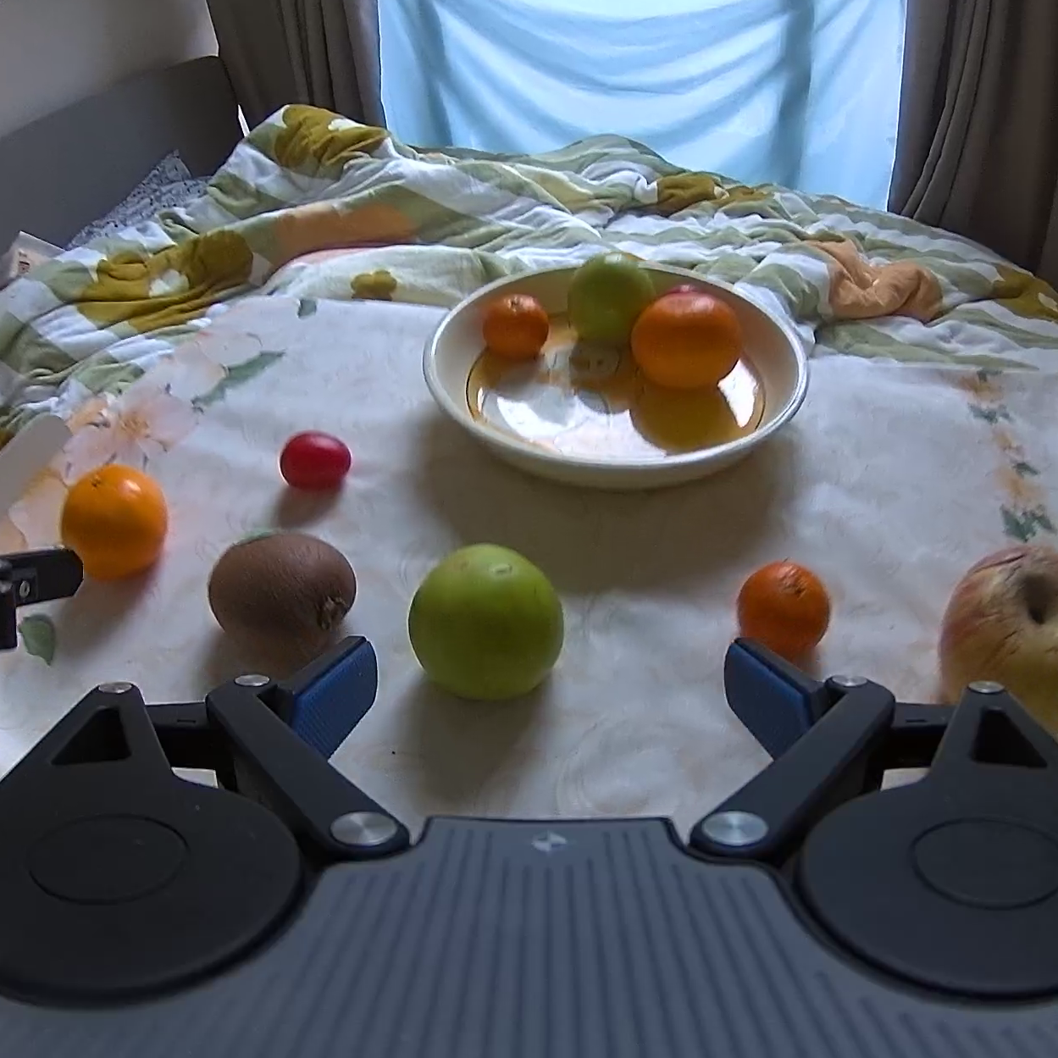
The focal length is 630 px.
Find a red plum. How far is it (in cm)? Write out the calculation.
Pixel: (315, 460)
Opposite edges: (309, 492), (320, 431)
Apparent size = sqrt((320 - 309)^2 + (492 - 431)^2) = 62 px
Physical size: about 2.9 cm
Depth = focal length * physical size / apparent size = 630 * 2.9 / 62 = 29.5 cm
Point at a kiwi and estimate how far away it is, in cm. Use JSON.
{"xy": [280, 582], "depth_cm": 20.7}
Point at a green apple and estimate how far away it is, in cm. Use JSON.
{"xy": [611, 295], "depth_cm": 32.9}
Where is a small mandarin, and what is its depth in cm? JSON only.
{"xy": [783, 609], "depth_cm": 20.5}
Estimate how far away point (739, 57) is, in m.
1.117
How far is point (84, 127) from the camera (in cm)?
91.4
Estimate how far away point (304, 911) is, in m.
0.044
